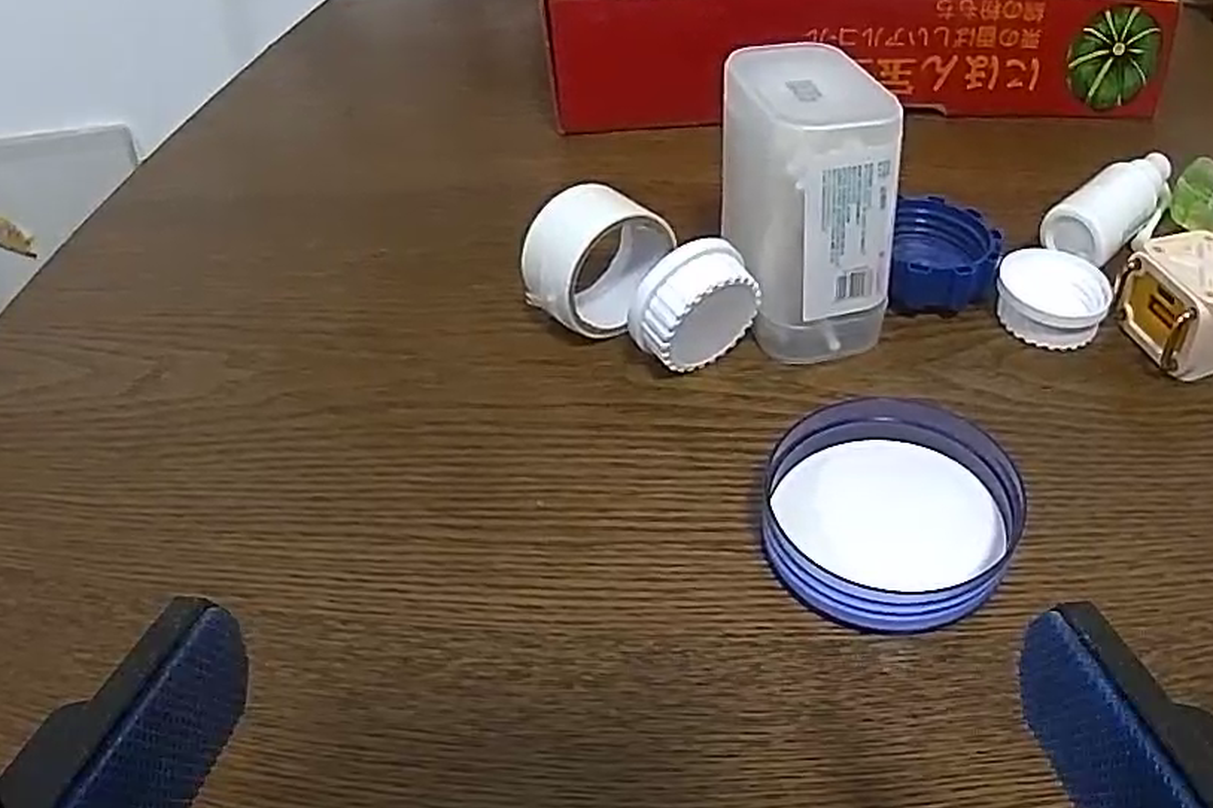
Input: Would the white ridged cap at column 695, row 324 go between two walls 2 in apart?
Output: yes
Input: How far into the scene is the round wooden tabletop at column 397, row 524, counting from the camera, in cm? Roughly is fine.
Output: That's 24 cm.
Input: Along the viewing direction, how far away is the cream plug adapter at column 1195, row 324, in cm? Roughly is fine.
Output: 25 cm, roughly.
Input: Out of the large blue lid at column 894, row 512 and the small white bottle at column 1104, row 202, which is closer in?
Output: The closer one is the large blue lid.
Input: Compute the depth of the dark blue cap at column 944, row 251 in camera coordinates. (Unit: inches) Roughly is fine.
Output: Roughly 12 in from the viewpoint.
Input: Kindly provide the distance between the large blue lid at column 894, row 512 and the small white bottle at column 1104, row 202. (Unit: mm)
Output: About 163 mm.
